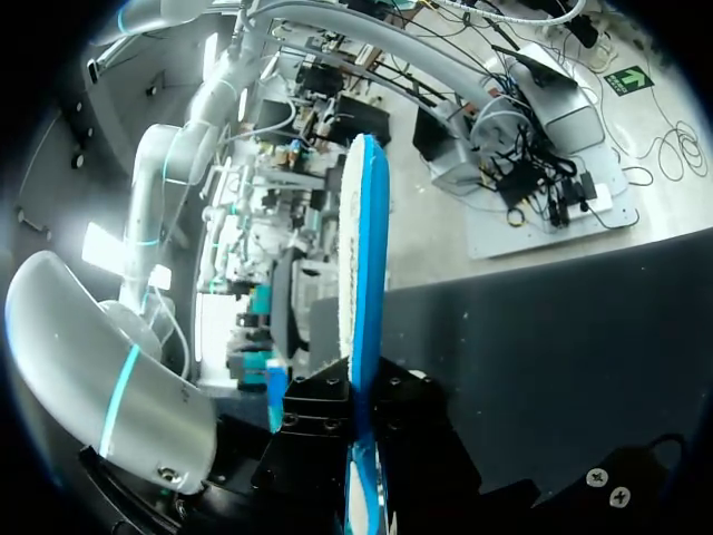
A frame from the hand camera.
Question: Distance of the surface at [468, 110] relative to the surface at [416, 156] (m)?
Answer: ~0.72 m

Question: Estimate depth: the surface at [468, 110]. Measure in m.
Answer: ~0.88 m

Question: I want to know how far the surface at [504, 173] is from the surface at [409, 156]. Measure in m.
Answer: ~1.04 m

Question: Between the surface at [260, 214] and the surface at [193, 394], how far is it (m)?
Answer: ~3.95 m

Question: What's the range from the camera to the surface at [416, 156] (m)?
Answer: ~1.59 m

